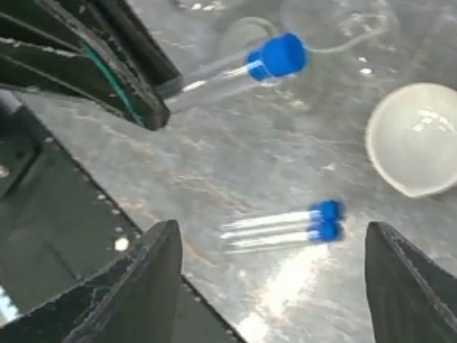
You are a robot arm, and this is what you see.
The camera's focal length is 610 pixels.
On a crowded shelf, which would be easier to squeeze into a gap, the blue cap near 281,56 or the white dish near 425,130? The blue cap.
Of the two sideways gaps around the white dish near 425,130, is the gap to the left border the larger one? Yes.
